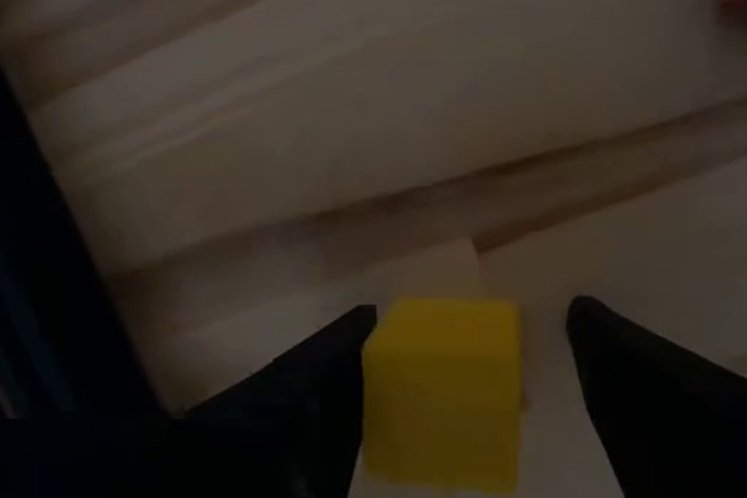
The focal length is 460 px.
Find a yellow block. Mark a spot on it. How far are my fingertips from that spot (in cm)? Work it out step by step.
Where the fingertips would meet: pixel (478, 328), depth ~ 11.0 cm
Yellow block: pixel (443, 343), depth ~ 8.5 cm
Ahead = object depth - fingertip depth = 8.5 - 11.0 = -2.5 cm
Right of the fingertips ~ -0.9 cm
Down from the fingertips ~ -0.1 cm
Distance = sqrt(ahead**2 + right**2 + down**2) = sqrt((-2.5)**2 + (-0.9)**2 + (-0.1)**2) = 2.7 cm
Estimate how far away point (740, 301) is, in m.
0.098
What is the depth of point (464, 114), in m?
0.098
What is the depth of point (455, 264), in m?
0.107
